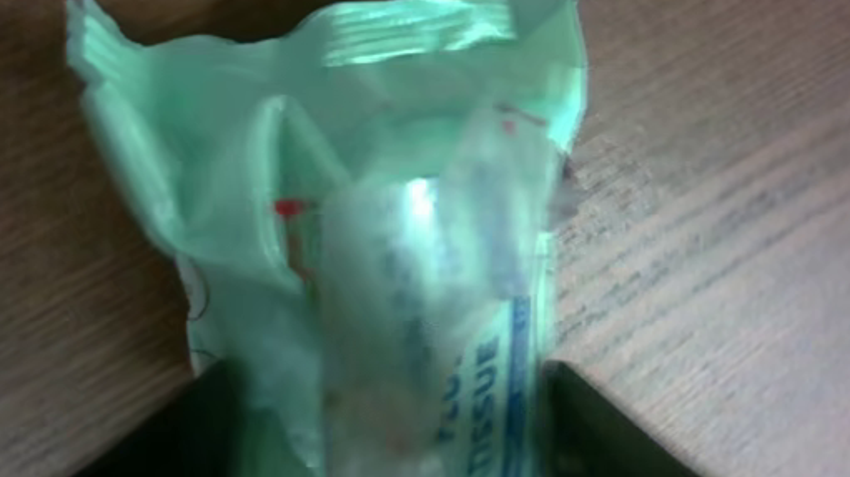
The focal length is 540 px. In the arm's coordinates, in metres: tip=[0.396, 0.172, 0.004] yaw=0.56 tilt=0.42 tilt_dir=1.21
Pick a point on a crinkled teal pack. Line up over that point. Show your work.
Crinkled teal pack: pixel (240, 127)
Where the gripper would land: (379, 390)
Offset right in the image: about -0.022 m
Offset up in the image: about 0.047 m
Image right, in the arm's axes = (cos(yaw), sin(yaw)) = (cos(0.56), sin(0.56)) = (0.847, 0.531)
Image up, in the arm's axes = (-sin(yaw), cos(yaw)) = (-0.531, 0.847)
Move = offset right * image right + offset up * image up = -0.022 * (0.847, 0.531) + 0.047 * (-0.531, 0.847) = (-0.044, 0.028) m
Goal = tip + move = (0.396, 0.172) + (-0.044, 0.028) = (0.352, 0.200) m
Distance to move = sqrt((-0.044)^2 + 0.028^2) = 0.052 m
Already lined up (within 0.02 m)? 0.052 >= 0.02, so no
